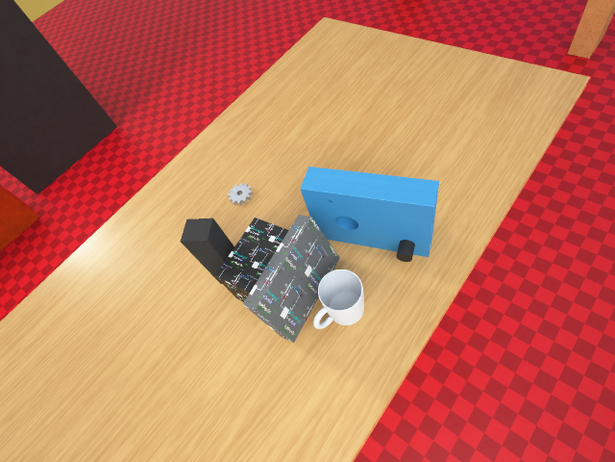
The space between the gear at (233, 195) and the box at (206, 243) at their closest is 0.146 metres.
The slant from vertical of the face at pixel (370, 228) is 0°.
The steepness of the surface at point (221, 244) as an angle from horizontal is 90°.
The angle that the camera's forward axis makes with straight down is 34°.
